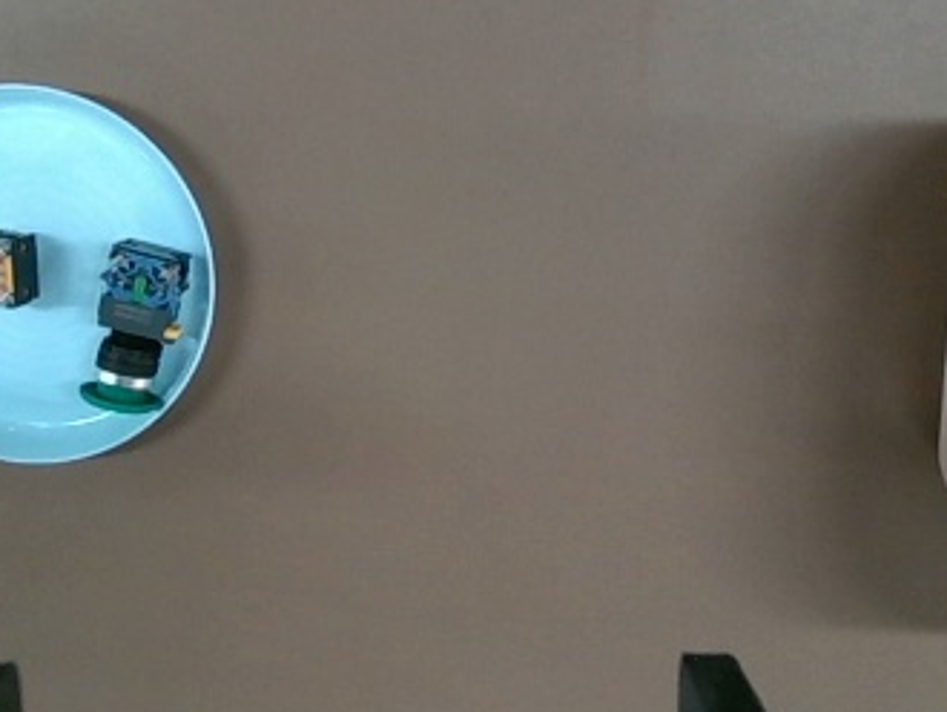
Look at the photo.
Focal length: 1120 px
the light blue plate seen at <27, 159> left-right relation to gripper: left
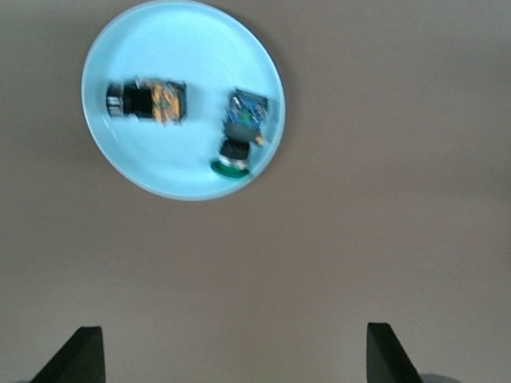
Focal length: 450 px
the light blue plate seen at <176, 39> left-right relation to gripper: left
